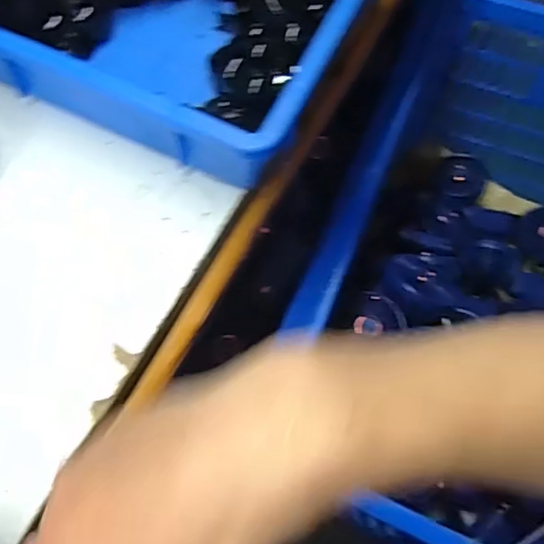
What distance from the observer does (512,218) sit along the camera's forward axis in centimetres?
105.1

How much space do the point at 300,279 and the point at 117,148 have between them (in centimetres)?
24.9

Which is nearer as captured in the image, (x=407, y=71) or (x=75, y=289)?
(x=75, y=289)

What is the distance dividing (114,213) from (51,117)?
10.7 centimetres

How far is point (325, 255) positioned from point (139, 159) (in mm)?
250

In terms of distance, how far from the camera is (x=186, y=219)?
1.400 feet

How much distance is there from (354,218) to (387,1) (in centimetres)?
21.9

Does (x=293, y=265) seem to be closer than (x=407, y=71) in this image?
Yes

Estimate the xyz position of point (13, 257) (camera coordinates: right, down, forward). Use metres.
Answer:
(-0.190, -0.011, 0.415)

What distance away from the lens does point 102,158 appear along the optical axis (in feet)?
1.477

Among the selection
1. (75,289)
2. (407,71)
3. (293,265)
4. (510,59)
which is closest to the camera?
(75,289)

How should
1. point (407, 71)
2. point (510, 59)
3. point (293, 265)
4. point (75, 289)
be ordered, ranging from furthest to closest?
point (510, 59)
point (407, 71)
point (293, 265)
point (75, 289)

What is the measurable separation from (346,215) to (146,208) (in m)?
0.282

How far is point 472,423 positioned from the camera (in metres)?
0.220

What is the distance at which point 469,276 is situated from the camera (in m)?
0.963

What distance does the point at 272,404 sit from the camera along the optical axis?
0.675 ft

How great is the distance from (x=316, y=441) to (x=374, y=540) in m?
0.288

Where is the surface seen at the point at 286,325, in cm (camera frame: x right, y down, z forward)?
(1.1, 5.1, 59.9)

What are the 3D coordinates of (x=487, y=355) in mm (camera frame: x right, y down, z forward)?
(80, 31, 243)

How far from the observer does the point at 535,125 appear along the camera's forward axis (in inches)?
38.33

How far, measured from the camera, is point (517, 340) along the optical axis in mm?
253

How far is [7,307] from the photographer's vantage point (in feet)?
1.350
